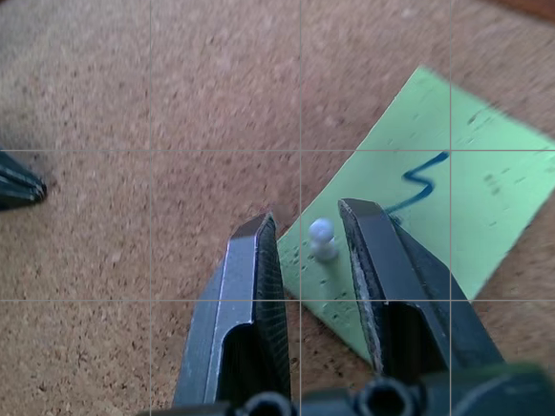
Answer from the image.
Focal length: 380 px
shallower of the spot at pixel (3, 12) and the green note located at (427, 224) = green note located at (427, 224)
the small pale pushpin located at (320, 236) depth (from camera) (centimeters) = 11.6
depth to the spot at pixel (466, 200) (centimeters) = 12.2
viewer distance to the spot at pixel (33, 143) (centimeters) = 15.3
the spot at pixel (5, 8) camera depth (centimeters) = 19.6
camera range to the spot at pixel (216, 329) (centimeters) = 6.5
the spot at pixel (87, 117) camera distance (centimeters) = 15.6
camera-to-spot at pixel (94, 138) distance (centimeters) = 15.0
